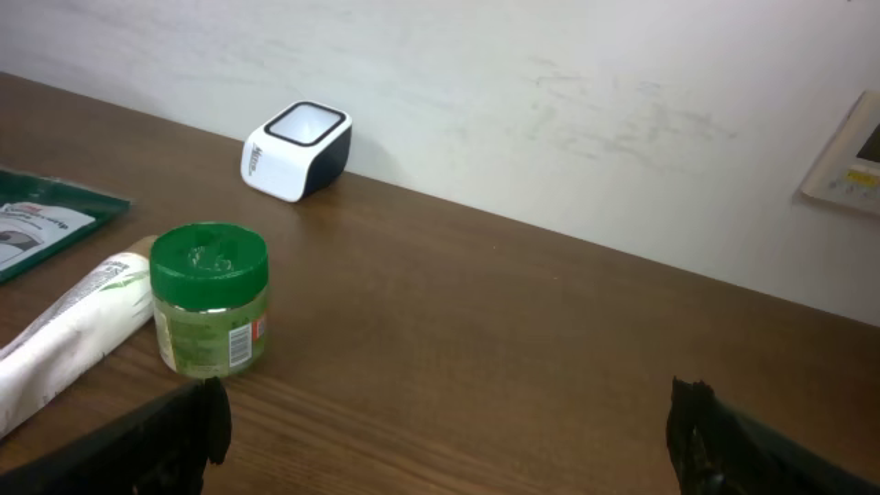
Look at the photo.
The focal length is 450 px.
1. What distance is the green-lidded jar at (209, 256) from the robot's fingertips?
22.1 cm
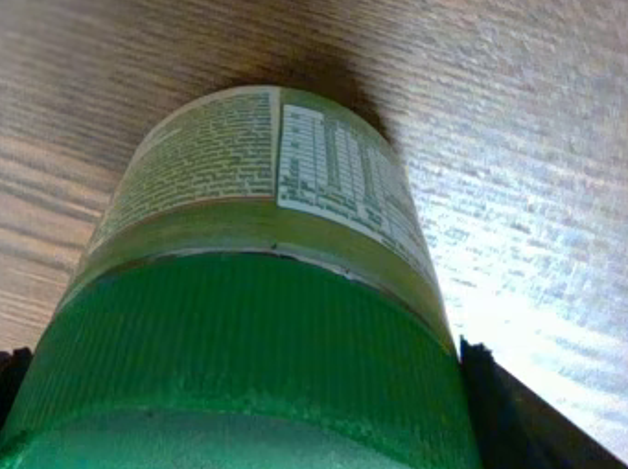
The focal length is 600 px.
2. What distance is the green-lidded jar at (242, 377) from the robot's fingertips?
3.6 cm
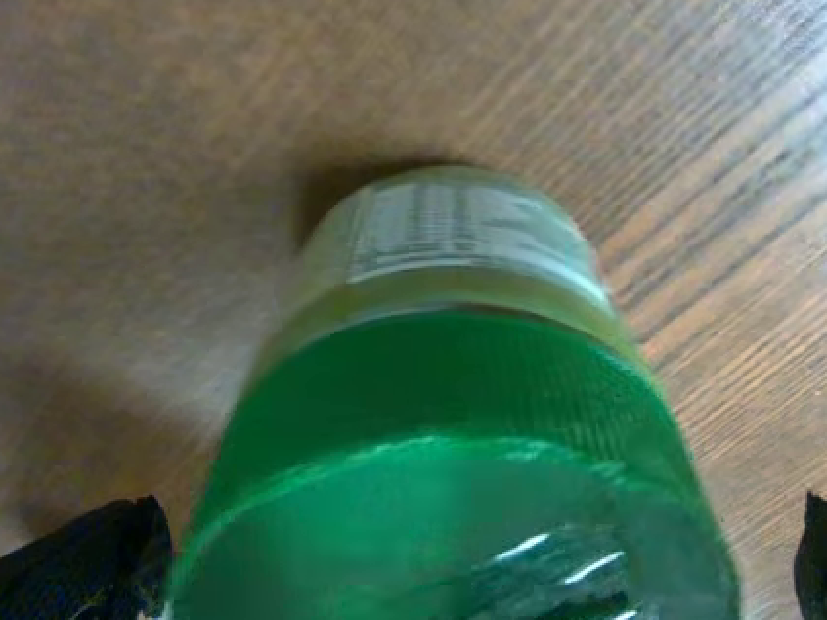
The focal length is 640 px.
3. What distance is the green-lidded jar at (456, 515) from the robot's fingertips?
3.5 cm
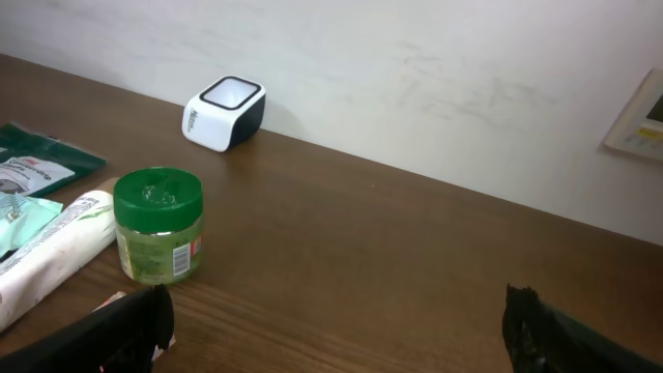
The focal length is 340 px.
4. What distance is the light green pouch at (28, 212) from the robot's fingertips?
30.0 cm
